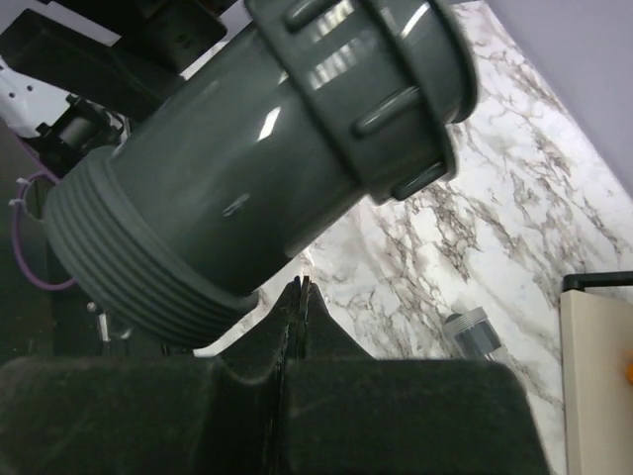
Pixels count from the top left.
Input: Depth to the point at (380,74), please.
Output: 7.3 centimetres
Input: At what distance from the camera does the point at (157,407) appear?
Output: 3.1 centimetres
Input: Estimate, in the real 3D scene, the distance from the point at (77,67) to the point at (415,351).
Output: 46.5 centimetres
Input: Compared with the point at (331,75), is the point at (70,96) closer to the camera? Yes or no?
Output: no
Input: What distance separates the point at (380,74) from the point at (278,186)?
Output: 2.9 centimetres
